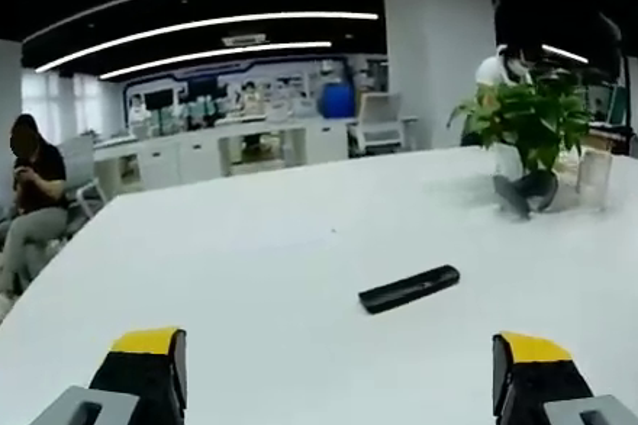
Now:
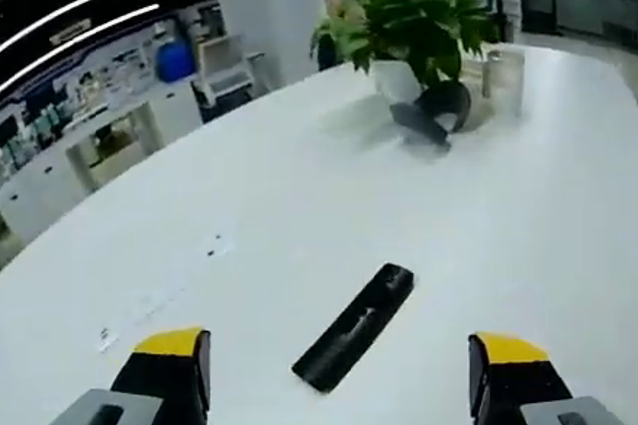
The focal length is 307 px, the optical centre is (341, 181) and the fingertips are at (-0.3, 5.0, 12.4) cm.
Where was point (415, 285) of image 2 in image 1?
[459, 282]
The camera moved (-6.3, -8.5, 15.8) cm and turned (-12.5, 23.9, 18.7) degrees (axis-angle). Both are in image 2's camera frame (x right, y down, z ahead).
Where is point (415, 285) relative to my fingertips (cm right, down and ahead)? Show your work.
Match in image 1: (459, 282)
Lens distortion: large, but it has little effect on this depth
Corrected for the turn = (459, 282) rotated by (12.5, -23.9, -18.7) degrees = (338, 189)
Parallax in y = 189 − 285 = -96 px
Pixels from centre = 189 − 181 = 8 px
Depth = (focal length × move down − pixels from centre × move ahead) / parallax = (307 × (-8.5) − 8 × 15.8) / (-96) = (-2609.5 − 126.4) / (-96) = -2735.9 / (-96) = 28.5 cm
Right of the camera ≈ 7.3 cm
Down from the camera ≈ 10.2 cm
Offset = (right, down, depth) − fingertips = (7.3, 10.2, 28.5) − (-0.3, 5.0, 12.4) = (7.6, 5.2, 16.1) cm
Between the fingers? no
